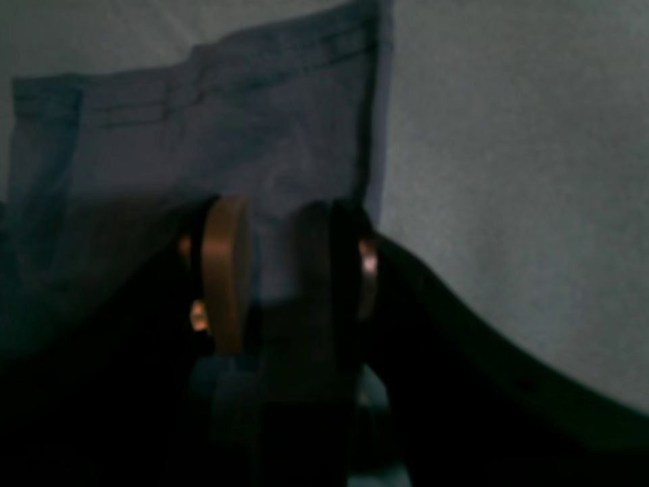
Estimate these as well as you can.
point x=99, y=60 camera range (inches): 6
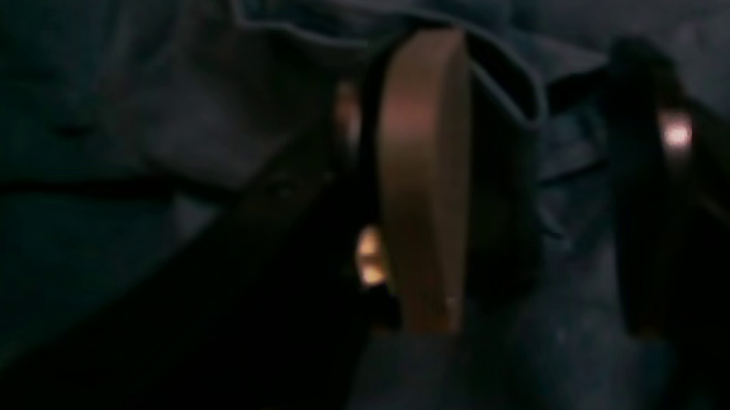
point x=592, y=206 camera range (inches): 6
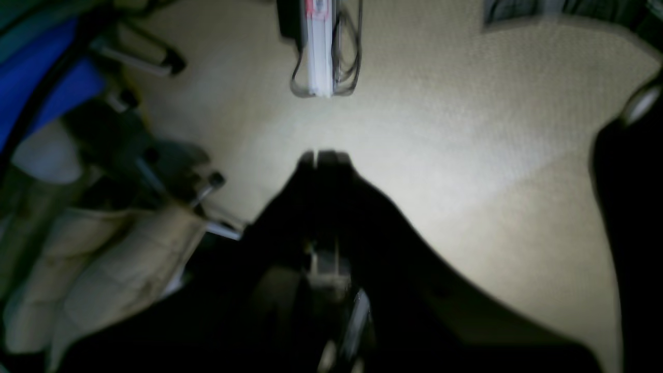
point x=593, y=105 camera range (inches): 23
